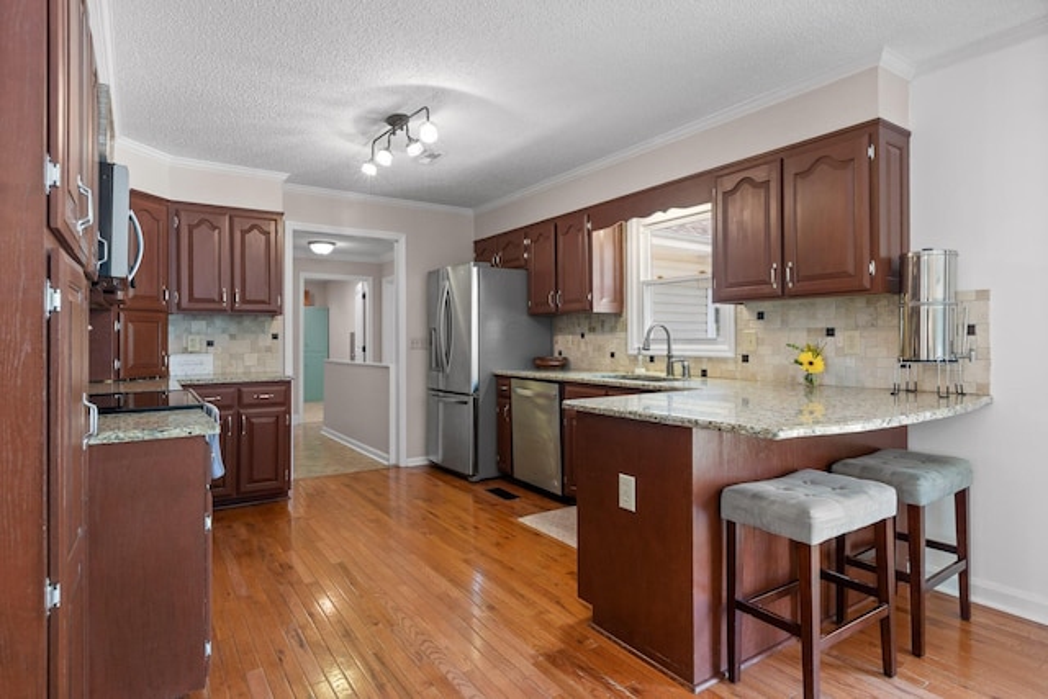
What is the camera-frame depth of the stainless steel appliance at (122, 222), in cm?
192.0
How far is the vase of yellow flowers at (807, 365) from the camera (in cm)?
308.4
